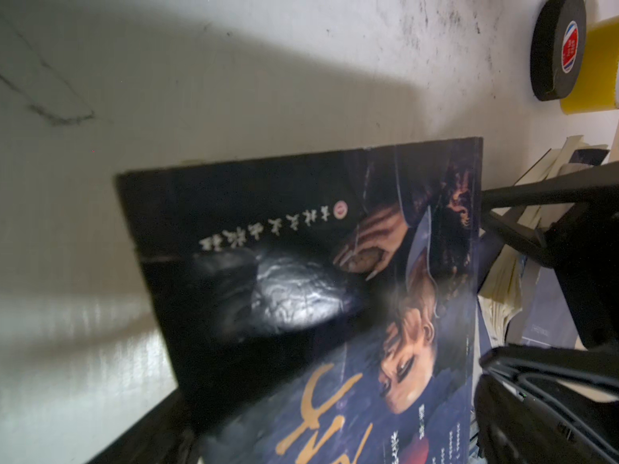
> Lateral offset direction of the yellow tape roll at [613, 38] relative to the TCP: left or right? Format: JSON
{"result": "right"}
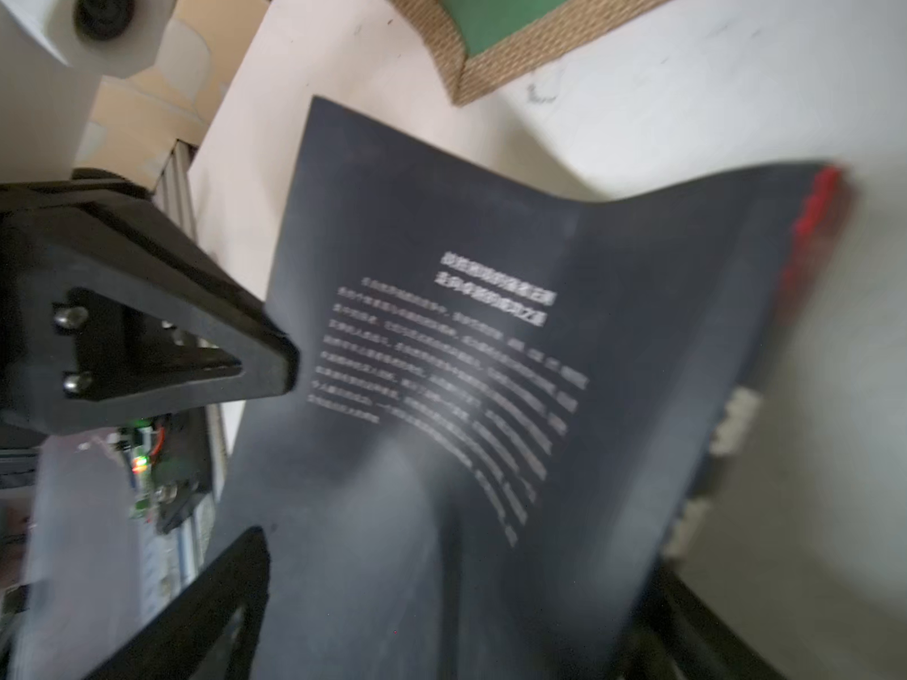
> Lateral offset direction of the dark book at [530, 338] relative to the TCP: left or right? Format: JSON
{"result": "right"}
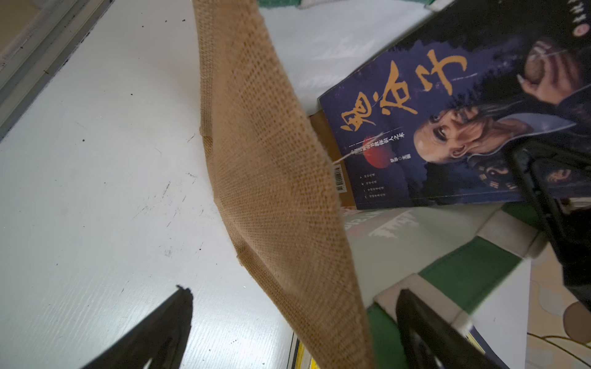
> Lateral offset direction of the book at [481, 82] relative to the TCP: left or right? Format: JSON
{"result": "right"}
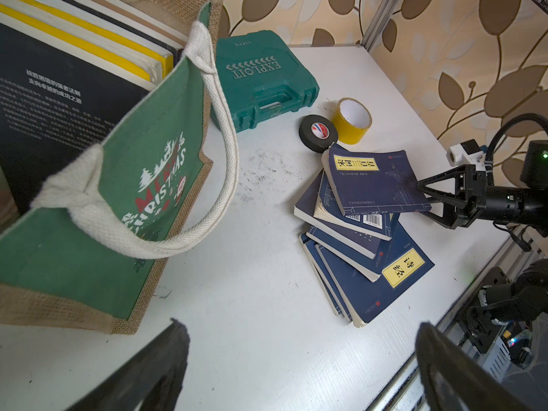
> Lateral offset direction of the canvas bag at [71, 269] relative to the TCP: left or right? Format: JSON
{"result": "left"}
